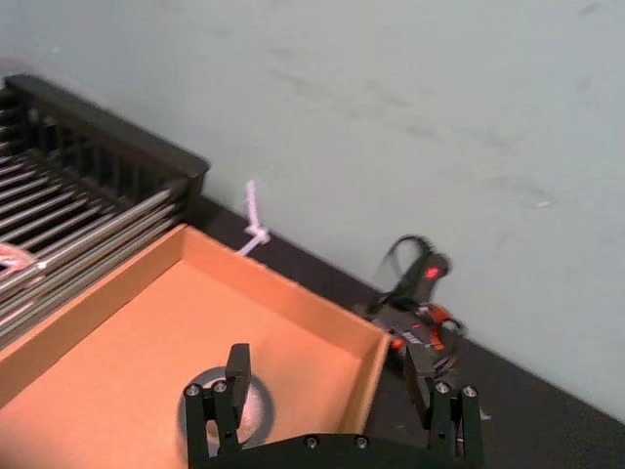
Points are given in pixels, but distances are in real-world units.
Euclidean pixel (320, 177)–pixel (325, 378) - 19 cm.
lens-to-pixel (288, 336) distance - 33 cm.
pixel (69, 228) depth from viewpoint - 34 cm.
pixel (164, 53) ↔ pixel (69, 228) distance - 20 cm.
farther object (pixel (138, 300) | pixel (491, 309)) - Pixel (491, 309).
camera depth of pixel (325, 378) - 30 cm.
